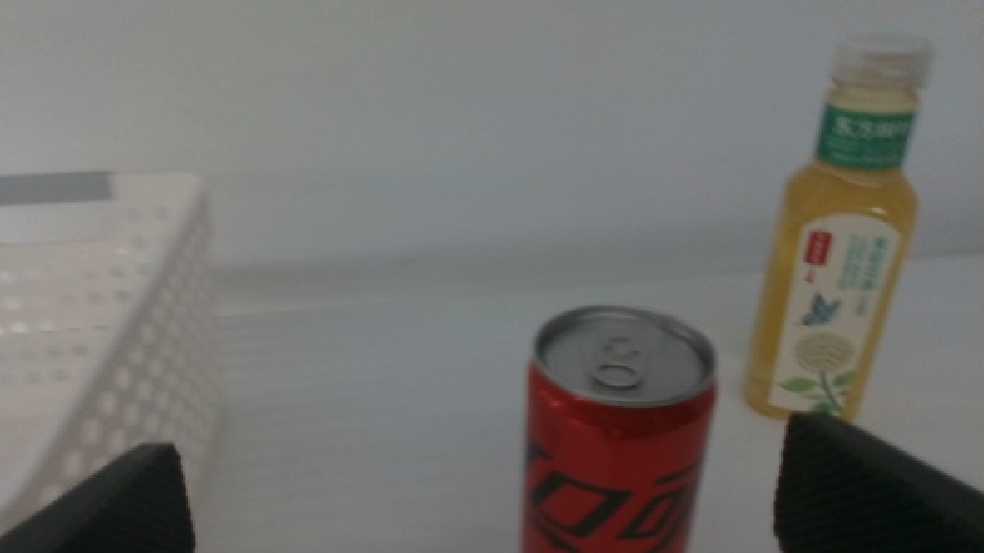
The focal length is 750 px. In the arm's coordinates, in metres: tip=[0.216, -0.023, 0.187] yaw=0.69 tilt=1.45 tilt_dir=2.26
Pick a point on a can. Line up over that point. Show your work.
Can: pixel (618, 453)
Spot straight below the gripper: below the image
Error right in the image: about 0.042 m
Error up in the image: about 0.073 m
Image right, in the arm's axes = (cos(yaw), sin(yaw)) = (cos(0.69), sin(0.69)) = (0.771, 0.637)
Image up, in the arm's axes = (-sin(yaw), cos(yaw)) = (-0.637, 0.771)
Move = error right * image right + error up * image up = 0.042 * (0.771, 0.637) + 0.073 * (-0.637, 0.771) = (-0.014, 0.083) m
New position = tip + move = (0.216, -0.023) + (-0.014, 0.083) = (0.202, 0.060) m
Length of the move = sqrt((-0.014)^2 + 0.083^2) = 0.084 m
Already lined up (within 0.02 m)? 0.084 >= 0.02, so no
